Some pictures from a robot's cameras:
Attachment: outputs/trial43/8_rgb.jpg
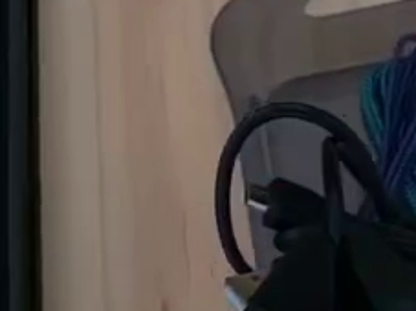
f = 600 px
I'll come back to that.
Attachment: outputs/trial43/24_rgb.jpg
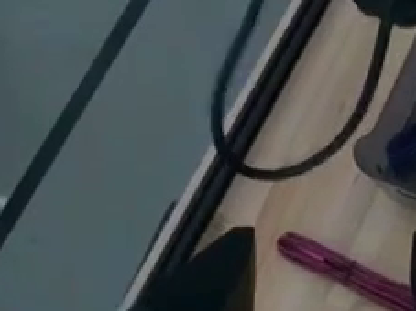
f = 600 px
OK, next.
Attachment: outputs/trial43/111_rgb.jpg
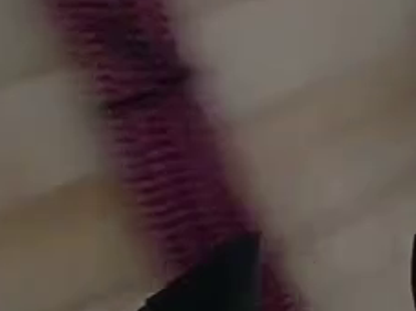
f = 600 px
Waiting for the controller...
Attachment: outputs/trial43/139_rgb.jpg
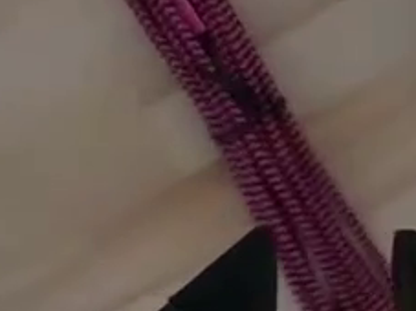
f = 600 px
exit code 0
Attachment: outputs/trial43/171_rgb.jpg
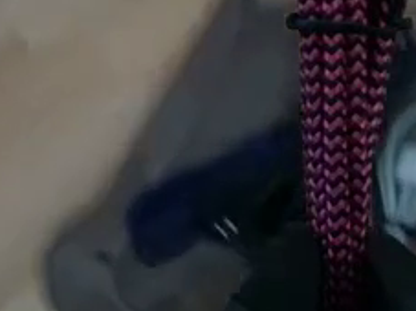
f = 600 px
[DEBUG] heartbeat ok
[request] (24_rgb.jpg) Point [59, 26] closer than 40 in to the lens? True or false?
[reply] False.
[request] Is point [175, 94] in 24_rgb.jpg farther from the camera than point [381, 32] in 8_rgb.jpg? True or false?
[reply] True.
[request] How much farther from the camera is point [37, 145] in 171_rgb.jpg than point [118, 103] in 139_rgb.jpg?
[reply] 4.8 in.
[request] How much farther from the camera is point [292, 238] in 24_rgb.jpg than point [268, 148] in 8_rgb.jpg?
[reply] 8.3 in.
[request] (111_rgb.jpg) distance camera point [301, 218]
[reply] Roughly 5.4 in.
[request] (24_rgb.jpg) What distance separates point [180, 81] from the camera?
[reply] Roughly 69.2 in.
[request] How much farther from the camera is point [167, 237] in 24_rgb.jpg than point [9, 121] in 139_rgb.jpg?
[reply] 15.3 in.
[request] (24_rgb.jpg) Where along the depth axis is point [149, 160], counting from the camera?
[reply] Roughly 67.0 in.
